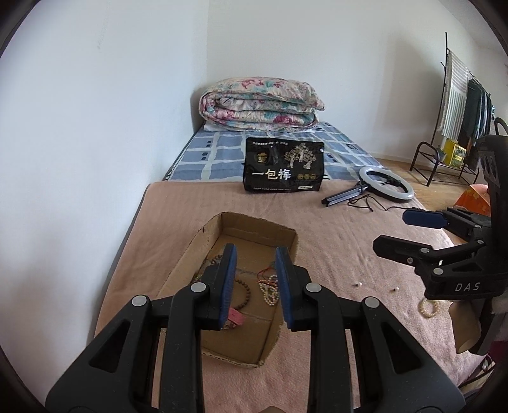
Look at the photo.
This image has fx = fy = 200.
how wide would u say the black snack bag at (277, 165) is
(Unit: cm) Roughly is fine.
Answer:
15 centimetres
The cardboard box at (246, 344) — depth? (Unit: cm) Roughly is fine.
Answer:
24 centimetres
Between the floral quilt at (237, 104) and the cardboard box at (246, 344), how far is it? (Unit: cm) Roughly is fine.
Answer:
109 centimetres
